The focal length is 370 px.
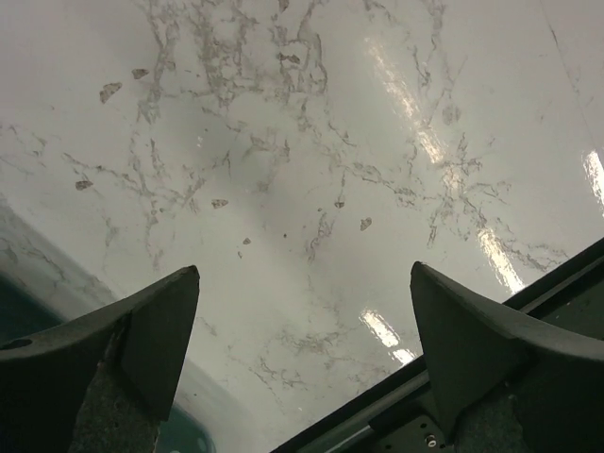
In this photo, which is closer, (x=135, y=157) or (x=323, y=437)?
(x=135, y=157)

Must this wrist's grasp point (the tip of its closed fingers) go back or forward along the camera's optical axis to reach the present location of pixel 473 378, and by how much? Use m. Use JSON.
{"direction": "back", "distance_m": 0.056}

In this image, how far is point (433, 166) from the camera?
25.8 centimetres

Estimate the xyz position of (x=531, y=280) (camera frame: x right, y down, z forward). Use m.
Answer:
(0.190, 0.045, 0.310)

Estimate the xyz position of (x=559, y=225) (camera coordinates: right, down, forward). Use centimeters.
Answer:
(20.0, -0.2, 29.1)

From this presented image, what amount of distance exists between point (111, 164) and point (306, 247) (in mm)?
139

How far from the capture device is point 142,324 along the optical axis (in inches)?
3.87

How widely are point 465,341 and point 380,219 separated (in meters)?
0.175

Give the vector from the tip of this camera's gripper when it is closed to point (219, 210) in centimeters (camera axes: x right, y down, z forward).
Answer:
(-5.8, -3.0, 10.2)

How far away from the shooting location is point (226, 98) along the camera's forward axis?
22.4 centimetres

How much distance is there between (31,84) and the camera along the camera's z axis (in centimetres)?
20.8

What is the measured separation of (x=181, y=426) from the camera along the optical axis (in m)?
0.304

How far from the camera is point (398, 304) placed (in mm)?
301

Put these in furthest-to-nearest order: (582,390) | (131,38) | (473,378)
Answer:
(131,38) → (473,378) → (582,390)

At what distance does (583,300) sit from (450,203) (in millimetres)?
169

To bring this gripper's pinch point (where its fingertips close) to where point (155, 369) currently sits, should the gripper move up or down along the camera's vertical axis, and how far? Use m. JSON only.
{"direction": "down", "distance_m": 0.023}

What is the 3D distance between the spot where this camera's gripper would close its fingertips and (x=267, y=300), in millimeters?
142

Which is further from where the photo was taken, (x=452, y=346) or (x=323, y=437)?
(x=323, y=437)

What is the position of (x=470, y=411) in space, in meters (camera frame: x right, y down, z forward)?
(0.042, 0.048, 0.095)

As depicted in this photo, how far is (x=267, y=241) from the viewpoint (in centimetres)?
26.4

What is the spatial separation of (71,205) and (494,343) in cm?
25.1

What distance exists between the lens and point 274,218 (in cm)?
25.8

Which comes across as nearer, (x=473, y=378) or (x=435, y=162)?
(x=473, y=378)

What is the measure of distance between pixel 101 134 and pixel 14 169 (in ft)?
0.190

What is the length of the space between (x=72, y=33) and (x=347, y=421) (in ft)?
1.205

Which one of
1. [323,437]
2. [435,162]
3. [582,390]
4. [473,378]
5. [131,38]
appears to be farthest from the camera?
[323,437]

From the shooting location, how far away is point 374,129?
0.243m
